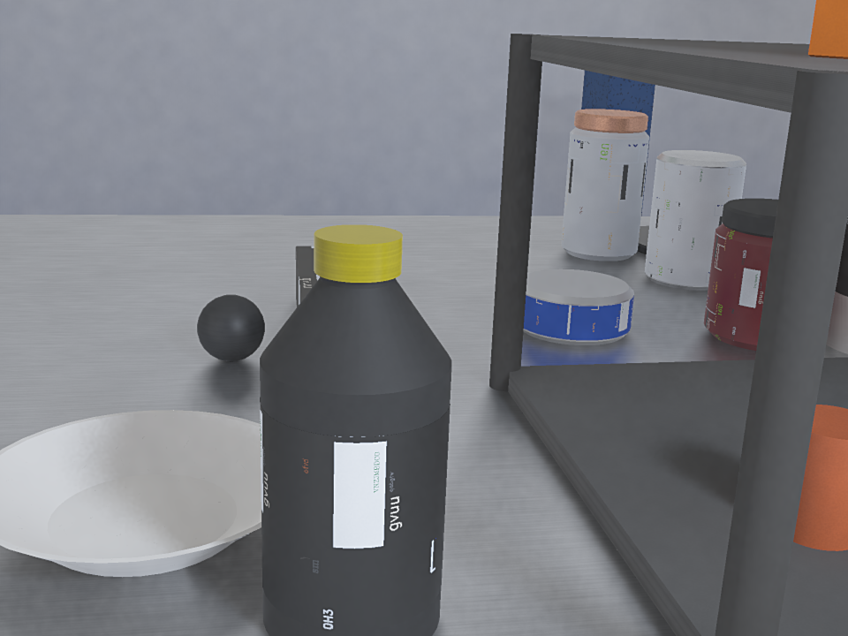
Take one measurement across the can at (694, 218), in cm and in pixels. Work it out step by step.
Physical span ≈ 11.6 cm
Endpoints: (687, 288), (702, 151)
Apparent span = √((702 - 687)² + (288 - 151)²) = 138 px
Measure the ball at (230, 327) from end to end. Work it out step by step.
Physical span ≈ 4.1 cm
Endpoints: (197, 327), (264, 327)
Apparent span = 264 - 197 = 67 px
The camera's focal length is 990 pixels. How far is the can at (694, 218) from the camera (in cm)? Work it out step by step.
Distance from the camera = focal length · physical span / apparent span = 990 · 11.6 / 138 = 83.2 cm
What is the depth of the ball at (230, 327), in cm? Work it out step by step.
Distance from the camera = focal length · physical span / apparent span = 990 · 4.1 / 67 = 60.6 cm
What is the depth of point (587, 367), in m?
0.62
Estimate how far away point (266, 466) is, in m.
0.34
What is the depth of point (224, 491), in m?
0.46
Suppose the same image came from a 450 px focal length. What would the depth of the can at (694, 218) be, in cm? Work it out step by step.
Distance from the camera = focal length · physical span / apparent span = 450 · 11.6 / 138 = 37.8 cm
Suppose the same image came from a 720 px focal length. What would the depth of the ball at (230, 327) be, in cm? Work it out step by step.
Distance from the camera = focal length · physical span / apparent span = 720 · 4.1 / 67 = 44.1 cm
